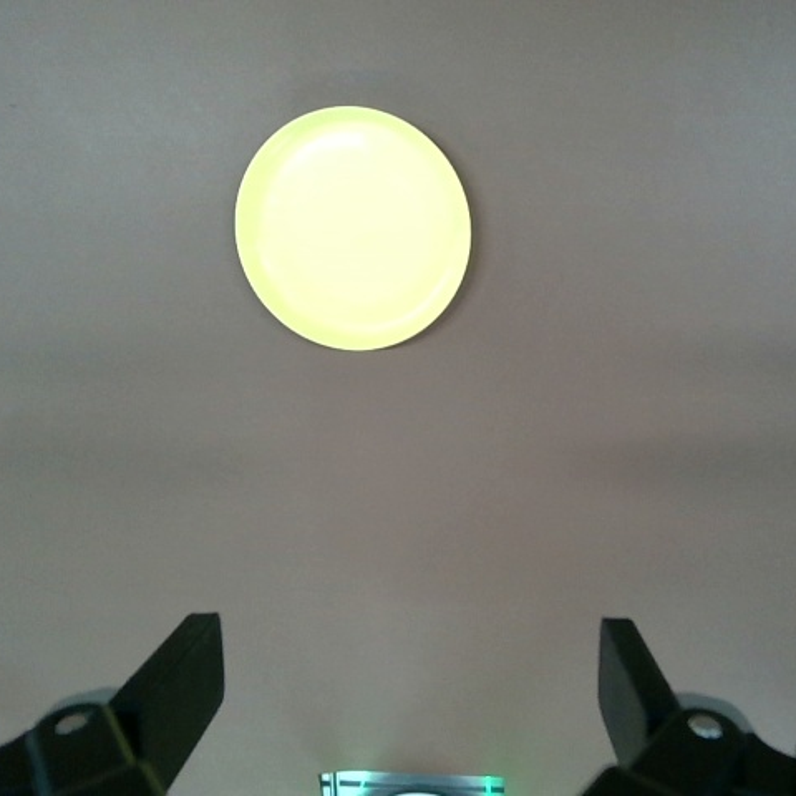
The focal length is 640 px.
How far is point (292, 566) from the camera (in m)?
0.609
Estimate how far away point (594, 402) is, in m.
0.551
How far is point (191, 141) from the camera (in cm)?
50.2
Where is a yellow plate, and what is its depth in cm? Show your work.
Pixel: (350, 208)
Edges: (353, 106), (353, 349)
Apparent size = 349 - 106 = 243 px
True size ≈ 18.6 cm
Depth = focal length · true size / apparent size = 640 · 18.6 / 243 = 49.0 cm
